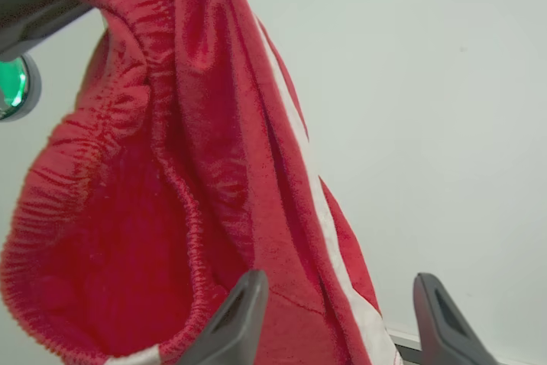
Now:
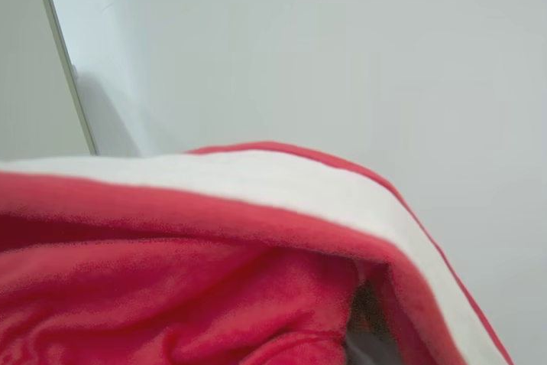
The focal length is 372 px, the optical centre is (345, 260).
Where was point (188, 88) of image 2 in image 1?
hidden
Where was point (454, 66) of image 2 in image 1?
[480, 34]
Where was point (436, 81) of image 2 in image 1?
[461, 49]
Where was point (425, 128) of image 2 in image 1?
[447, 96]
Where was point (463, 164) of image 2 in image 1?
[483, 133]
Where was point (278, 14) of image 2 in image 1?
out of view
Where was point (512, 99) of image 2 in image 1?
[534, 68]
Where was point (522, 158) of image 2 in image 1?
[542, 128]
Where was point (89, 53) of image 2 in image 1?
hidden
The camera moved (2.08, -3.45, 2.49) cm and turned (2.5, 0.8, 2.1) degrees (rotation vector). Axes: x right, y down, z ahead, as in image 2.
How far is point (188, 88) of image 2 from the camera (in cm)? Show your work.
Match in image 1: hidden, so can't triangulate
Depth by eye ≈ 75.2 cm
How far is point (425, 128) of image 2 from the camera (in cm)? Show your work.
Match in image 1: (447, 96)
Lens distortion: small
Corrected for the turn = (447, 96) rotated by (-2.5, -0.8, -2.1) degrees = (434, 112)
Disparity in y = 112 − 128 = -16 px
Pixels from centre = 112 − 260 = -148 px
Depth = (focal length × move down − pixels from centre × move ahead) ÷ disparity = (372 × (-3.45) − (-148) × 2.49) ÷ (-16) = (-1283.4 − (-368.52)) ÷ (-16) = -914.88 ÷ (-16) = 57.2 cm
